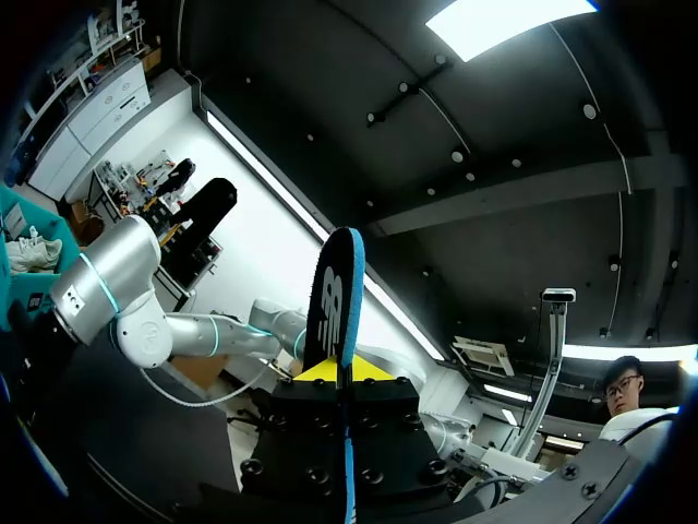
> How far is pixel [285, 277] from where the picture was taken, in feet? Digits only.
10.4
> between pixel [509, 171] and pixel [252, 95] which is further from camera
pixel [252, 95]
> Which one is closer to the lens, pixel [334, 134] or pixel [406, 268], in this image?
pixel [334, 134]
